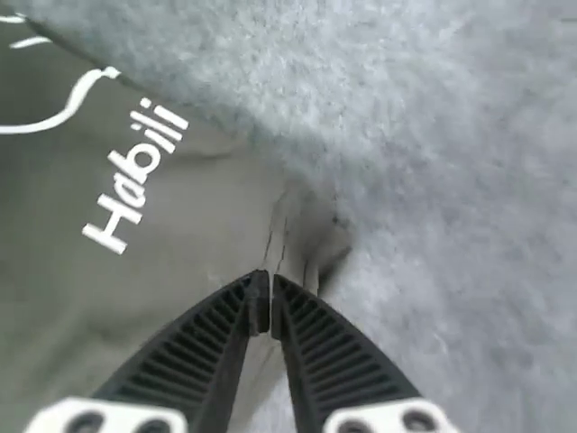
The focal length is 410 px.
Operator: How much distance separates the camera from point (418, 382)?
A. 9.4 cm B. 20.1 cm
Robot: B
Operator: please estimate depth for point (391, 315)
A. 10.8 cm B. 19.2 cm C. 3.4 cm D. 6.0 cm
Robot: B
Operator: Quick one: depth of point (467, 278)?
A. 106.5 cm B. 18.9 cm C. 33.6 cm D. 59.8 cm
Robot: B
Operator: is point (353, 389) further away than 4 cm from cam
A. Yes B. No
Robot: A
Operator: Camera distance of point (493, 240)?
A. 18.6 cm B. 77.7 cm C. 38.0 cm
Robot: A
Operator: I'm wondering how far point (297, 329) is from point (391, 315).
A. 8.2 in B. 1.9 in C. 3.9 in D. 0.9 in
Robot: C
